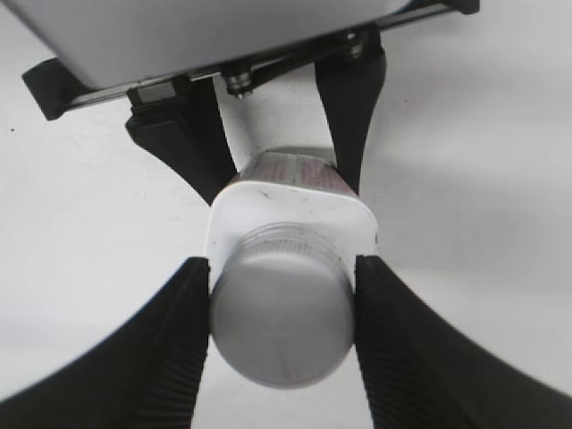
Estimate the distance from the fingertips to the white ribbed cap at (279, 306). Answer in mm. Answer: 9 millimeters
